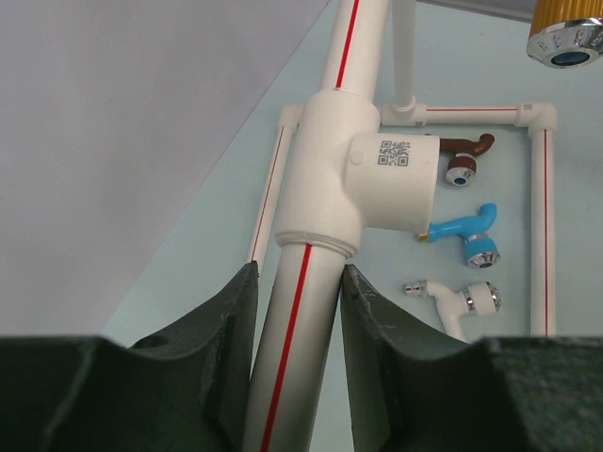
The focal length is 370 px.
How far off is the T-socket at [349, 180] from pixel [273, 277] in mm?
433 millimeters
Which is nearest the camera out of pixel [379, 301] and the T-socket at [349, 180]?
pixel [379, 301]
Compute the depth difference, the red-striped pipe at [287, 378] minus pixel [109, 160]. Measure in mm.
-365 millimeters
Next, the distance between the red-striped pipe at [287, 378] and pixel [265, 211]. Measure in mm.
464 millimeters
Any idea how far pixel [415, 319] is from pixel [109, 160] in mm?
499 millimeters
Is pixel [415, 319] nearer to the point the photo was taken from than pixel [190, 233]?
yes
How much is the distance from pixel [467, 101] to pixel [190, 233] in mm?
490 millimeters
